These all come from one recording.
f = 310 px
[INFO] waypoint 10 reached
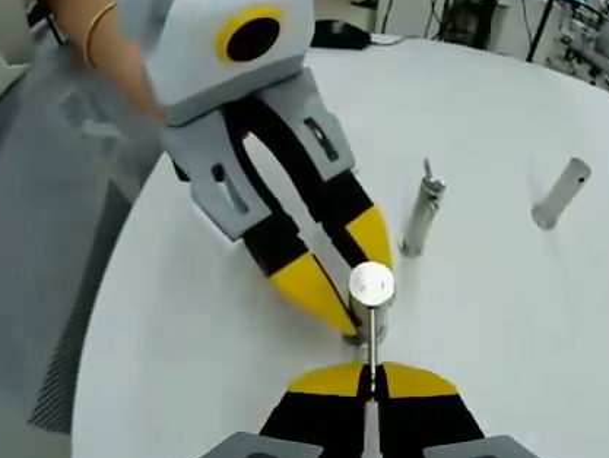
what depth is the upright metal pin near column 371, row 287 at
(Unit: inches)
4.7 inches
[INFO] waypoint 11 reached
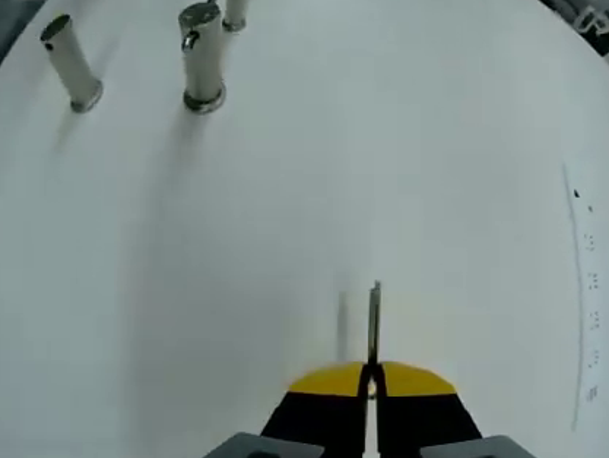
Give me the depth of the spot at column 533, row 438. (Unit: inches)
6.3 inches
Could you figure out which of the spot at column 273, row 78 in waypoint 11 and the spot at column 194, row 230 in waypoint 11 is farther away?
The spot at column 273, row 78 in waypoint 11
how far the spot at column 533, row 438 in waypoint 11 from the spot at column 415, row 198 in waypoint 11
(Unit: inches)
9.1 inches
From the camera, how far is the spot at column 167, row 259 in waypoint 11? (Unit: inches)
5.8 inches
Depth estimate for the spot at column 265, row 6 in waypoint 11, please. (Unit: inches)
7.8 inches
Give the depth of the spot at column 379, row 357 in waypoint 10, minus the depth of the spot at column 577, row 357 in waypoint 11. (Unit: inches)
-1.0 inches
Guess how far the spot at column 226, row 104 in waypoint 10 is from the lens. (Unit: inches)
5.4 inches
